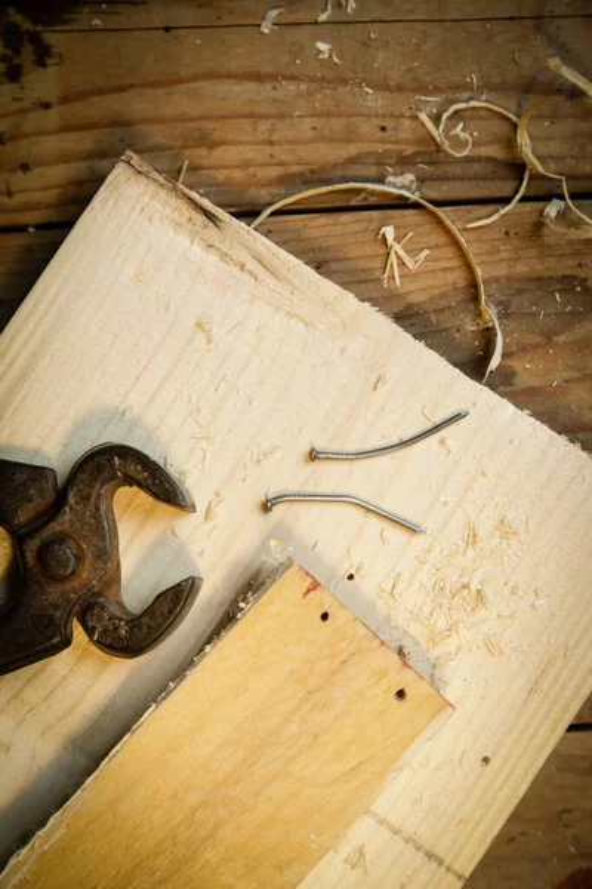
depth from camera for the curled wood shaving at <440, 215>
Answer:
Its depth is about 13.8 inches.
